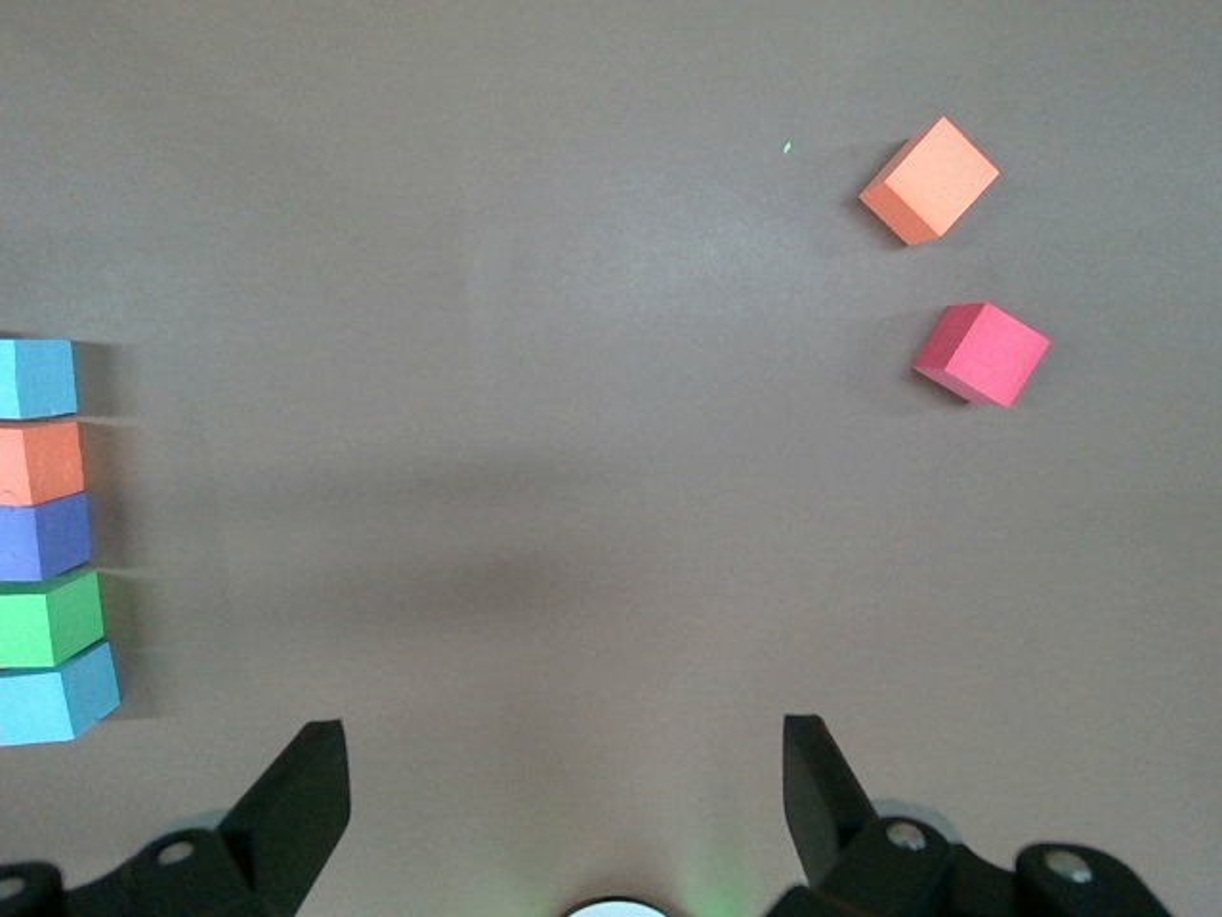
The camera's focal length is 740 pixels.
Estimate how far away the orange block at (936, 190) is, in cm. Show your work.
Physical size ≈ 6.6 cm
Edge pixels: (899, 153), (961, 215)
Apparent size = √((961 − 899)² + (215 − 153)²) = 88 px
Distance = focal length × physical size ÷ apparent size = 740 × 6.6 ÷ 88 = 55.5 cm
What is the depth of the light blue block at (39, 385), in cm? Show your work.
Physical size ≈ 5.9 cm
Edge pixels: (39, 341), (39, 417)
Apparent size = 417 − 341 = 76 px
Distance = focal length × physical size ÷ apparent size = 740 × 5.9 ÷ 76 = 57.4 cm
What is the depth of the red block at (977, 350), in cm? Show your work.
Physical size ≈ 7.9 cm
Edge pixels: (937, 327), (1026, 379)
Apparent size = √((1026 − 937)² + (379 − 327)²) = 103 px
Distance = focal length × physical size ÷ apparent size = 740 × 7.9 ÷ 103 = 56.8 cm
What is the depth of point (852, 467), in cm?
63.7
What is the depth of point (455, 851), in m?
0.688
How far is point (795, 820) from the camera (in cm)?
13.9
